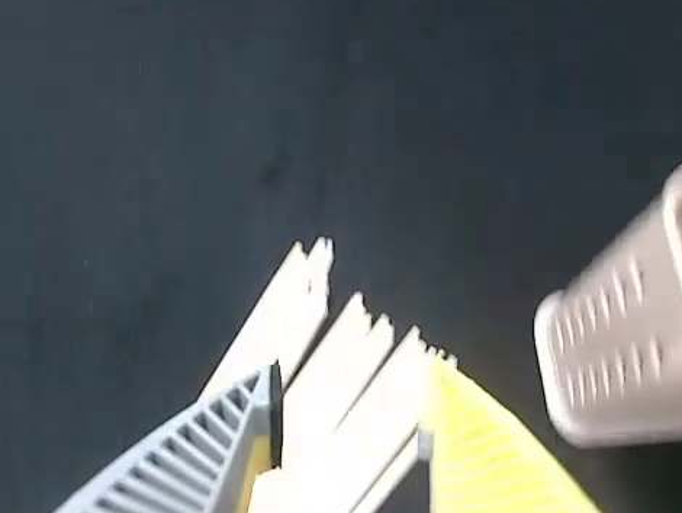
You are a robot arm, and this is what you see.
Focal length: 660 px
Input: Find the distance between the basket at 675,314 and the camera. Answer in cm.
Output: approximately 20.5 cm
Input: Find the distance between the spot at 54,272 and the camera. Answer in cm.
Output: approximately 35.9 cm
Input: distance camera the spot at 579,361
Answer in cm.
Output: approximately 29.4 cm
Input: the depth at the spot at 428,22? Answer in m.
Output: approximately 0.398 m
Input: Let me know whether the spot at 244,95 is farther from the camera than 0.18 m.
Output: yep
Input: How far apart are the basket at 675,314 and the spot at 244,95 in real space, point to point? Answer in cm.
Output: approximately 26.6 cm
